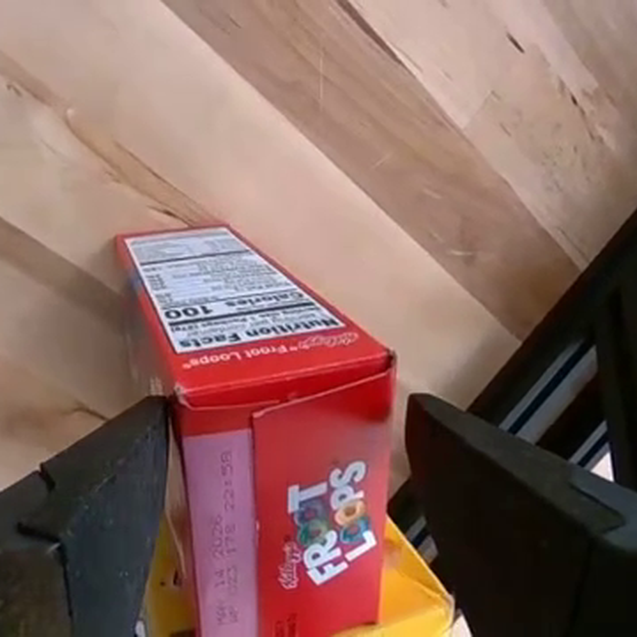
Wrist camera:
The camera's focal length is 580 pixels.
### For the slowest grab of the yellow box at 416,607, should the gripper parked at the left or right edge of the picture be used?
left

### If this photo were mirrored left to right, would the part of the yellow box at 416,607 end up on the left half?
yes

